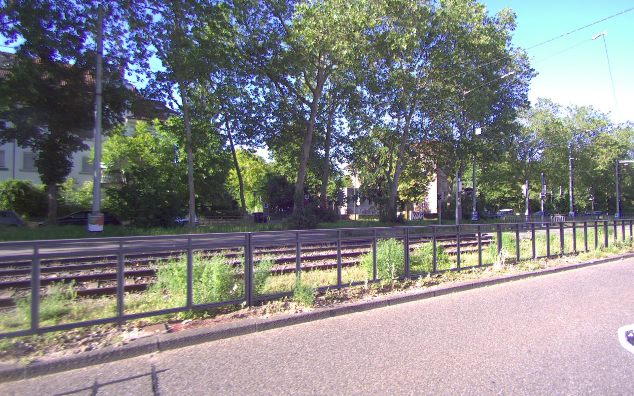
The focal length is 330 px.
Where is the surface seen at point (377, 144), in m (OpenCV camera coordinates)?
(10.98, -10.10, 61.47)

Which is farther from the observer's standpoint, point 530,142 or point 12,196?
point 530,142

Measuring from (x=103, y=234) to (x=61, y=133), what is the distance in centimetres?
910

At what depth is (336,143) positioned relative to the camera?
31214 millimetres

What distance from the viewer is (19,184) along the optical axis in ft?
88.7

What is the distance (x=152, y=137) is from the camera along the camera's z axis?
3408 cm

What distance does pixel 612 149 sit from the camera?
5796cm

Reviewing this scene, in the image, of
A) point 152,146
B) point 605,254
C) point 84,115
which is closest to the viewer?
point 605,254

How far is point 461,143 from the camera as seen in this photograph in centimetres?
3181

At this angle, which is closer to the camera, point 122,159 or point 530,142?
point 122,159

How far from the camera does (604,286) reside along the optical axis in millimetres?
5993

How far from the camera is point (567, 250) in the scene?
878 cm

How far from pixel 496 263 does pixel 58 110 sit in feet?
78.8

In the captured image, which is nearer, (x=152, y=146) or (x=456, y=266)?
(x=456, y=266)

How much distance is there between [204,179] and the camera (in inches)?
1397

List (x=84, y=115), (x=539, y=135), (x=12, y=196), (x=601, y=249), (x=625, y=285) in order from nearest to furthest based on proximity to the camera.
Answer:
(x=625, y=285)
(x=601, y=249)
(x=84, y=115)
(x=12, y=196)
(x=539, y=135)

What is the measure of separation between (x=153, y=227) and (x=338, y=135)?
57.2 feet

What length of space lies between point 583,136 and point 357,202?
43731mm

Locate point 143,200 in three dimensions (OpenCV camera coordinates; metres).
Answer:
(-10.22, 0.02, 18.93)

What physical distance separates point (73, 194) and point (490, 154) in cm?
4370

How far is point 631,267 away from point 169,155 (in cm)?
3889

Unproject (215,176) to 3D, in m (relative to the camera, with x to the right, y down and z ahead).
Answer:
(-12.43, -2.71, 38.78)

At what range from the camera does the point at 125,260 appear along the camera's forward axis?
9679mm
